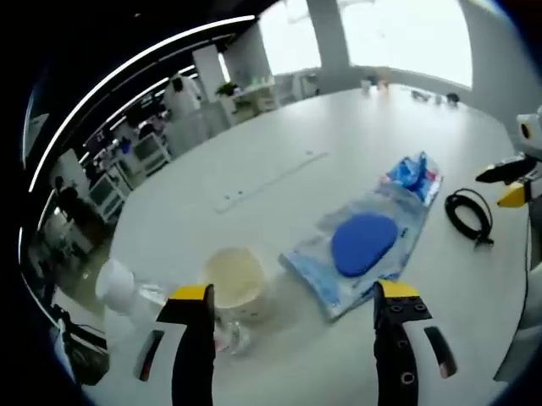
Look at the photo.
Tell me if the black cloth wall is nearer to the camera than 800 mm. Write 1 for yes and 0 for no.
not in the image

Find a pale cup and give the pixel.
<235, 279>

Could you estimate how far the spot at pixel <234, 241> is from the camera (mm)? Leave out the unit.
297

